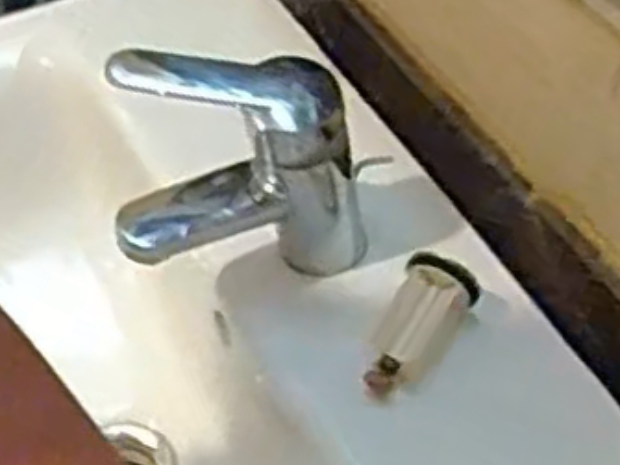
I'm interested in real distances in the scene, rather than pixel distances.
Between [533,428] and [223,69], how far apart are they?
219mm

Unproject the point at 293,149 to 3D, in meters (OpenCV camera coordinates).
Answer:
(-0.008, -0.037, 0.503)

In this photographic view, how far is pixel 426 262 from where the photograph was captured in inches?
21.11

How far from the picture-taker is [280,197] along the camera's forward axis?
1.714ft

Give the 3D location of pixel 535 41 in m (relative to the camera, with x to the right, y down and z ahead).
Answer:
(0.120, -0.101, 0.606)

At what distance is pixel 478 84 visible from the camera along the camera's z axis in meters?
0.670

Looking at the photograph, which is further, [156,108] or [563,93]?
[156,108]

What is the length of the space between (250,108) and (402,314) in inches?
4.85

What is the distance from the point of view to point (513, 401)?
0.525 m

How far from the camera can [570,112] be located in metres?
0.603

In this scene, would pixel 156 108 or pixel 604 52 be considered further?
pixel 156 108

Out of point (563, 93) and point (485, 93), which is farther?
point (485, 93)

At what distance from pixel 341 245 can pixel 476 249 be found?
0.072 metres

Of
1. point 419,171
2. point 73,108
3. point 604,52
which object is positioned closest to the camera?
point 604,52

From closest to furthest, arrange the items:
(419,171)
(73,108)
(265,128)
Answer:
1. (265,128)
2. (419,171)
3. (73,108)

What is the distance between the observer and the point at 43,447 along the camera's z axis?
0.337m

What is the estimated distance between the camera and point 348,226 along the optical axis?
564mm

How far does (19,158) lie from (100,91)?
6.7cm

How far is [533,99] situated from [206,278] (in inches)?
8.45

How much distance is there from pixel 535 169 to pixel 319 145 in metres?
0.185

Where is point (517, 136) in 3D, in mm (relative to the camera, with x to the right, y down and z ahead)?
(120, -55, 658)

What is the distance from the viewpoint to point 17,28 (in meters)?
0.722

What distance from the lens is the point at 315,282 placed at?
1.860 ft
